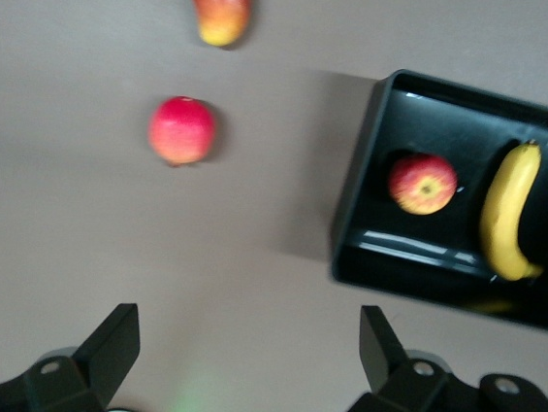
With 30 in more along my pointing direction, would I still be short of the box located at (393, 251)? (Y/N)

N

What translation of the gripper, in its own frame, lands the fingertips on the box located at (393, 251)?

right by 17.9 cm; down by 6.5 cm; forward by 36.0 cm

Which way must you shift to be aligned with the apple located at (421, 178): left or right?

right

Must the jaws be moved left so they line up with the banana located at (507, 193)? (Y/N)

N

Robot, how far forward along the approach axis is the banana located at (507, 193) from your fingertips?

roughly 29.9 cm

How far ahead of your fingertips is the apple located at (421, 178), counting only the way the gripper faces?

roughly 27.3 cm

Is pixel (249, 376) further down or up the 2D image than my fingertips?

down

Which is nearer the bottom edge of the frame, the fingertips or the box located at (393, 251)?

the fingertips

